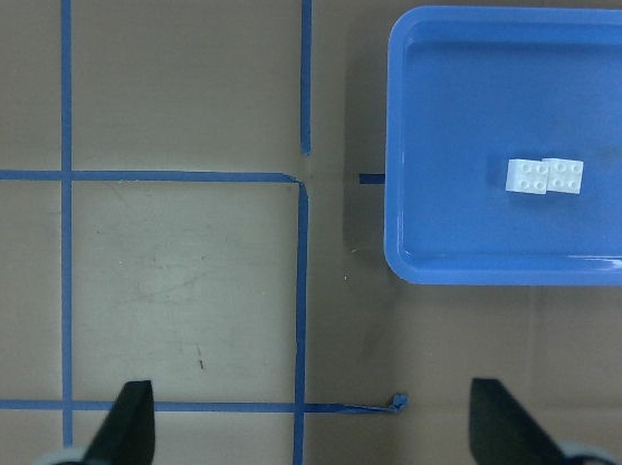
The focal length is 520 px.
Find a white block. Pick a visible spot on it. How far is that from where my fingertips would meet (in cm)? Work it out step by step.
Where the fingertips would meet: at (314, 384), depth ≈ 16.0 cm
White block: at (525, 174), depth ≈ 50.5 cm
Ahead = object depth - fingertip depth = 50.5 - 16.0 = 34.5 cm
Right of the fingertips ≈ 23.2 cm
Down from the fingertips ≈ -8.2 cm
Total distance = √(ahead² + right² + down²) = √(34.5² + 23.2² + (-8.2)²) = 42.4 cm
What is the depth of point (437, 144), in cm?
52.2
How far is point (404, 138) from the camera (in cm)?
52.1
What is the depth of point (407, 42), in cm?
50.3
